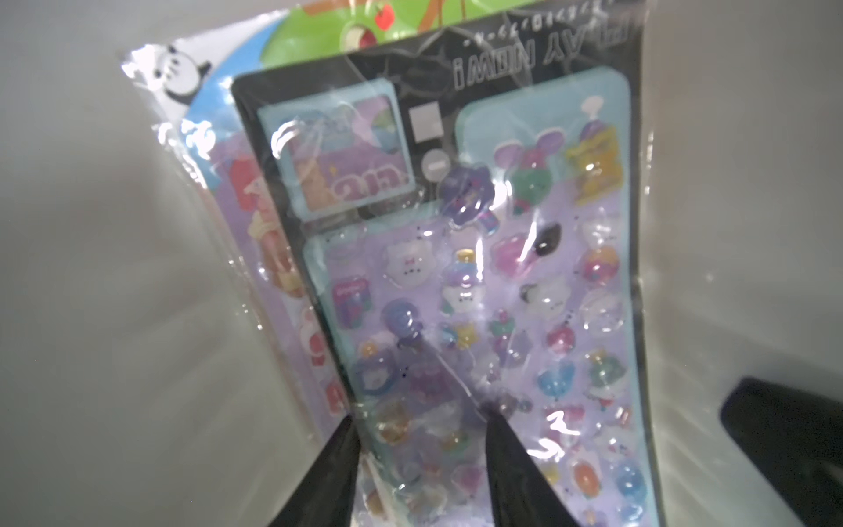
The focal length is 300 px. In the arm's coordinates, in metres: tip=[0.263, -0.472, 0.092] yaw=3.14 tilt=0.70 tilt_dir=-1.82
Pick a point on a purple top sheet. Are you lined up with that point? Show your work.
Purple top sheet: at (479, 297)
Going straight down, the gripper lands at: (421, 430)
Error right in the picture ≈ 0.012 m
Error up in the picture ≈ 0.038 m
Picture right, in the arm's axes = (cos(yaw), sin(yaw)) = (cos(3.14), sin(3.14)) = (-1.000, 0.002)
Picture up, in the arm's axes = (-sin(yaw), cos(yaw)) = (-0.002, -1.000)
Move = error right × picture right + error up × picture up = 0.012 × (-1.000, 0.002) + 0.038 × (-0.002, -1.000) = (-0.012, -0.038) m
Goal = tip + move = (0.263, -0.472) + (-0.012, -0.038) = (0.251, -0.510) m
Distance to move = √((-0.012)² + (-0.038)²) = 0.040 m
Lined up (within 0.02 m)? 0.040 ≥ 0.02, so no
